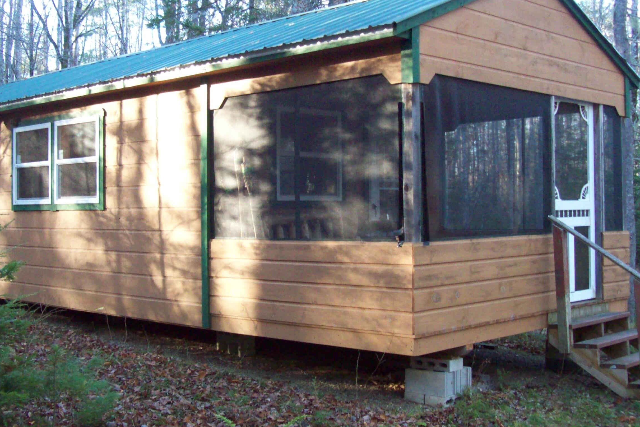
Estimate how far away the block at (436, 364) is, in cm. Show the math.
Opposite edges: (410, 364), (463, 365)
True size ≈ 44.3 cm
Size in pixels = √((463 - 410)² + (365 - 364)²) = 53 px
Focal length ≈ 870 px
Depth = focal length · true size / size in pixels = 870 · 44.3 / 53 = 727.2 cm
